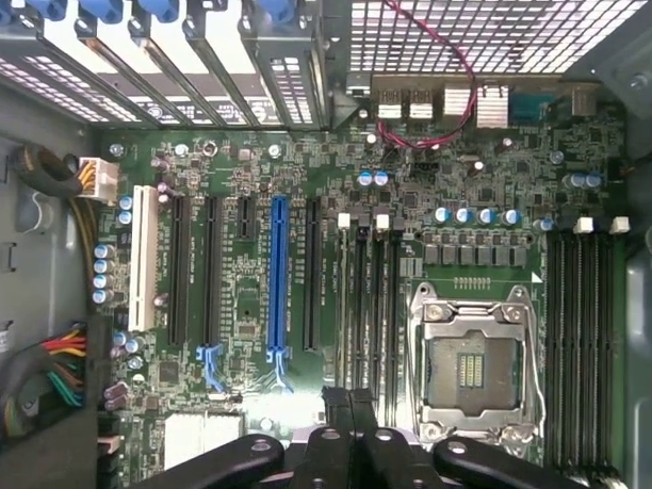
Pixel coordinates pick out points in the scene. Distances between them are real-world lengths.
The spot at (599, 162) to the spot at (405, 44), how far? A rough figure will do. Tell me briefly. About 0.15 m, straight-line.
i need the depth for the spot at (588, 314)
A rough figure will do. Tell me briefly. Depth: 0.24 m.
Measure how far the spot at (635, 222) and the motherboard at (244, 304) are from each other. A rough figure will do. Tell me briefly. They're about 0.24 m apart.
